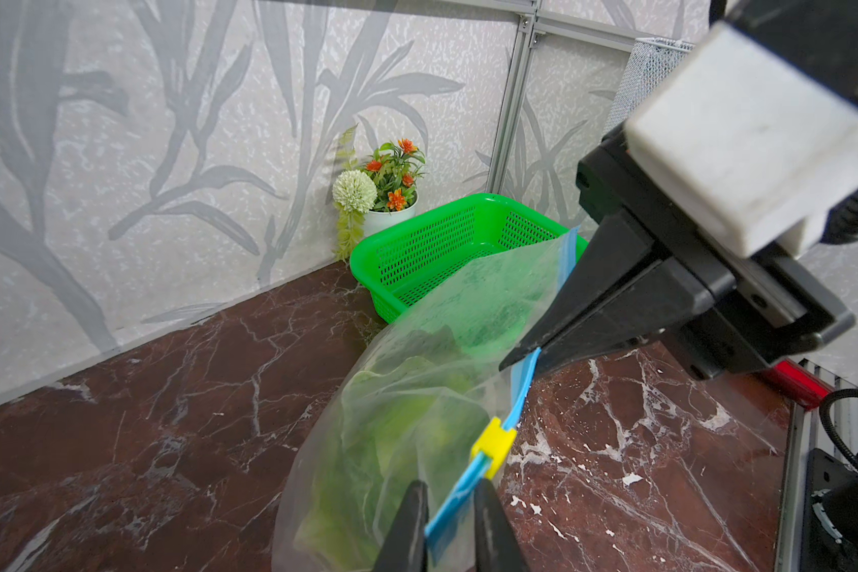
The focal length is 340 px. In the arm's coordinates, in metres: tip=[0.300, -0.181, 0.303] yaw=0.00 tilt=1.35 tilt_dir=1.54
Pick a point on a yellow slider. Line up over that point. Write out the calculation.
Yellow slider: at (494, 441)
Going straight down, the gripper lands at: (455, 496)
Gap right in the image: about 0.012 m
Gap up in the image: about 0.014 m
Image right, in the arm's axes = (cos(yaw), sin(yaw)) = (cos(0.00), sin(0.00)) = (1.000, 0.000)
Image up, in the arm's axes = (-sin(yaw), cos(yaw)) = (0.000, 1.000)
Move = gap right * image right + gap up * image up = 0.012 * (1.000, 0.000) + 0.014 * (0.000, 1.000) = (0.012, 0.014) m
Target = tip + move = (0.300, -0.181) + (0.012, 0.014) = (0.312, -0.167) m
Distance to move = sqrt(0.012^2 + 0.014^2) = 0.018 m
Already lined up (within 0.02 m)? 0.018 < 0.02, so yes
